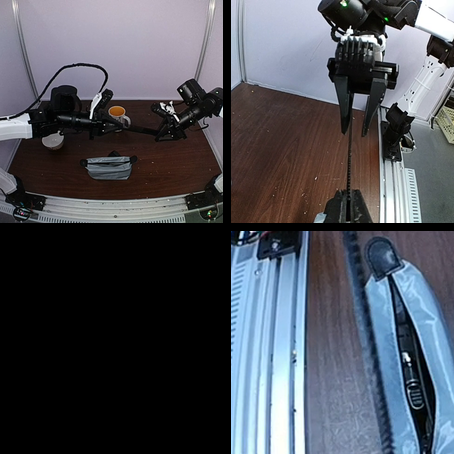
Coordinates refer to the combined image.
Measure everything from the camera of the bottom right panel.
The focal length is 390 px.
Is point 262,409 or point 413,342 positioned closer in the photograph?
point 413,342

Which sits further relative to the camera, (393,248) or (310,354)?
(310,354)

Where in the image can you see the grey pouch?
(418,388)

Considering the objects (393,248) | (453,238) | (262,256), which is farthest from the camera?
(262,256)

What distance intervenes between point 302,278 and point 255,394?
0.559ft

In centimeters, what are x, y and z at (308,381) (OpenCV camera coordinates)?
(-3.7, 4.3, 42.5)

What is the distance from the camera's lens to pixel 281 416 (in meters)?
0.411

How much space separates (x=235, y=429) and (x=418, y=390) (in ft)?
0.768

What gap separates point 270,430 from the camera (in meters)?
0.407

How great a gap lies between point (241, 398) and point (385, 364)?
21.2 cm

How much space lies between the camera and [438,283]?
1.432ft

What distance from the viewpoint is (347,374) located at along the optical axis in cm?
41.2

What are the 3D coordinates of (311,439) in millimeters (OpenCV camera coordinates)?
(-33, 98, 386)

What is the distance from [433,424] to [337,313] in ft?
0.765

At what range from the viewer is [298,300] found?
0.495 meters

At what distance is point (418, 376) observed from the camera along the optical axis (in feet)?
0.959

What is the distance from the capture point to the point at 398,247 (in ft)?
1.608

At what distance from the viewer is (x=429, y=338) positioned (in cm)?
29.7
